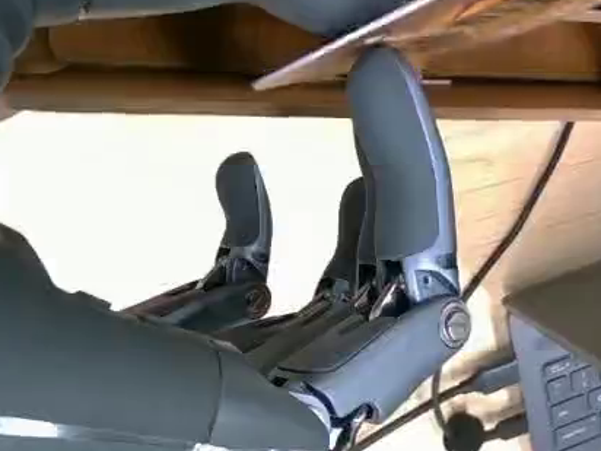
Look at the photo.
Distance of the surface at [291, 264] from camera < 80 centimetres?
Yes.
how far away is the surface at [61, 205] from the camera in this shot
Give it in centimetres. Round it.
30 centimetres.
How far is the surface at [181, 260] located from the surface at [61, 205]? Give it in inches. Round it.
2 inches.
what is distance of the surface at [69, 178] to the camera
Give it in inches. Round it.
12 inches.
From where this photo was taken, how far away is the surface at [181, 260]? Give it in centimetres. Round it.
32 centimetres.
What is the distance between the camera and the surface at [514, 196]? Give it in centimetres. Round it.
32 centimetres.
